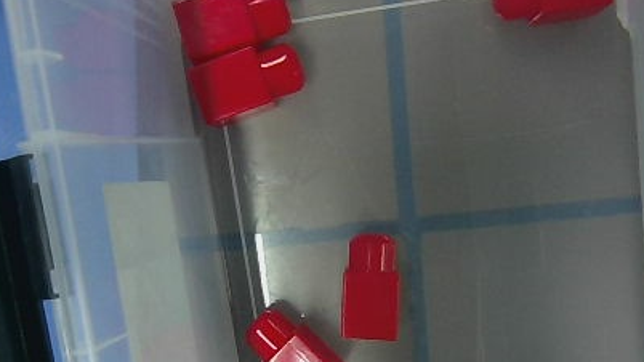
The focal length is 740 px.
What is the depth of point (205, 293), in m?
0.400
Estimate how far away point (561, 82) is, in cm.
41.7
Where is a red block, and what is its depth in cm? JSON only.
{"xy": [369, 281], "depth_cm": 39.8}
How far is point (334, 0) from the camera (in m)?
0.413
